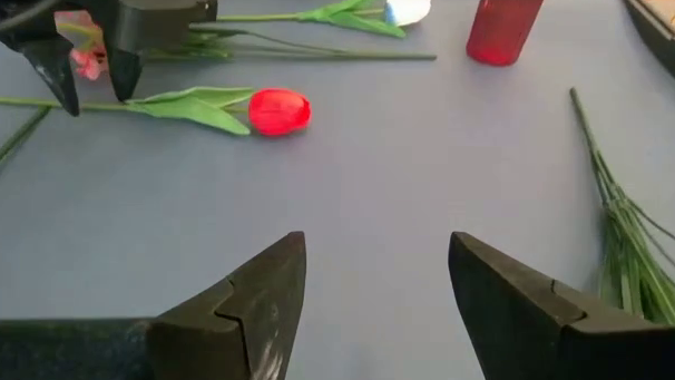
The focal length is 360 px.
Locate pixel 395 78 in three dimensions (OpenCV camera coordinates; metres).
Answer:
(0.054, -0.102, 0.328)

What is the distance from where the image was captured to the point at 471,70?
33.4 centimetres

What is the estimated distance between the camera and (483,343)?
3.31 inches

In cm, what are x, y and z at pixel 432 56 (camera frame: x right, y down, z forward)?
(9.2, -12.9, 34.5)

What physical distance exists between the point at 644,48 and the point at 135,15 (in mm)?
452

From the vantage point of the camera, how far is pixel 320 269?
21.7 cm

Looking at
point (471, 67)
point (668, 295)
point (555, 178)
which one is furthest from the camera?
point (471, 67)

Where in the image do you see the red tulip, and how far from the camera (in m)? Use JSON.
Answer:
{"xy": [279, 111], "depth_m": 0.266}

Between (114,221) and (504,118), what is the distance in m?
0.30

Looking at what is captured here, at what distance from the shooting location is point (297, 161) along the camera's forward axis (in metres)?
0.27

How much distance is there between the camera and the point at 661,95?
1.022ft

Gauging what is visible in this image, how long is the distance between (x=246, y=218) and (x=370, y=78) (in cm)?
17.4

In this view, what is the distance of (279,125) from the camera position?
0.27 m

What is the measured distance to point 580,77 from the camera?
0.33 meters

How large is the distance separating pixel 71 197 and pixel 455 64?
0.33m

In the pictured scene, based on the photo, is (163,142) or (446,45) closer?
(163,142)

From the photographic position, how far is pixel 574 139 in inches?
11.05

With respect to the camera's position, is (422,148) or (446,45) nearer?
(422,148)
